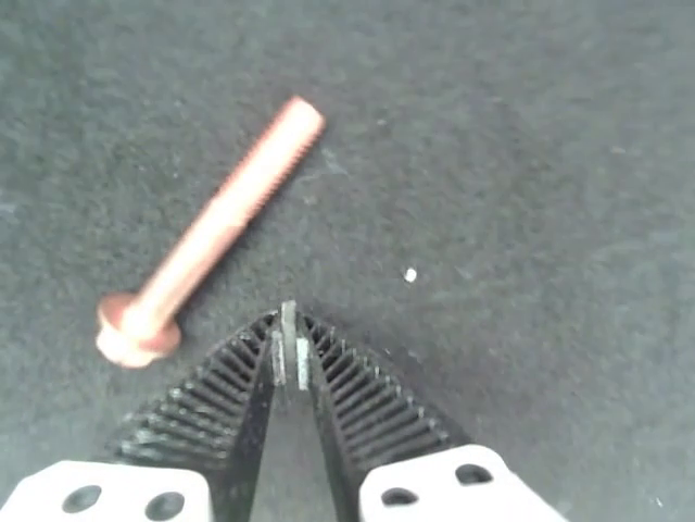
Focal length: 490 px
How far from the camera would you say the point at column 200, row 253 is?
around 13.5 centimeters
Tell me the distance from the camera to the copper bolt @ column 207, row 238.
around 13.4 centimeters
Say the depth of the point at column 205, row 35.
around 12.7 centimeters
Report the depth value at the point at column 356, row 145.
around 13.3 centimeters
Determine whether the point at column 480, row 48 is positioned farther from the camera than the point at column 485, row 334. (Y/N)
N
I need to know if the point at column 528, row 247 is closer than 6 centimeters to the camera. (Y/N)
N
